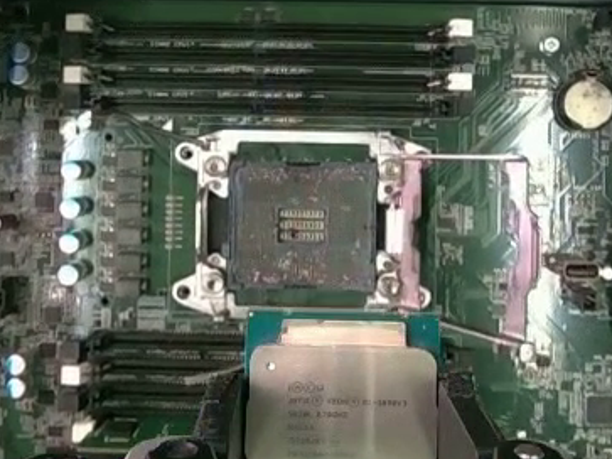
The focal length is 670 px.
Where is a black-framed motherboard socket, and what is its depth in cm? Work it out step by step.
Location: (300, 225)
Edges: (229, 224), (376, 228)
Apparent size = sqrt((376 - 229)^2 + (228 - 224)^2) = 147 px
True size: about 5.8 cm
Depth = focal length * true size / apparent size = 670 * 5.8 / 147 = 26.4 cm
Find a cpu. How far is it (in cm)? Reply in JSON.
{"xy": [338, 417], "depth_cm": 15.0}
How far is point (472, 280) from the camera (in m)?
0.269
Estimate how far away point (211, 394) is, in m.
0.141
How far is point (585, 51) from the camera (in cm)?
27.2
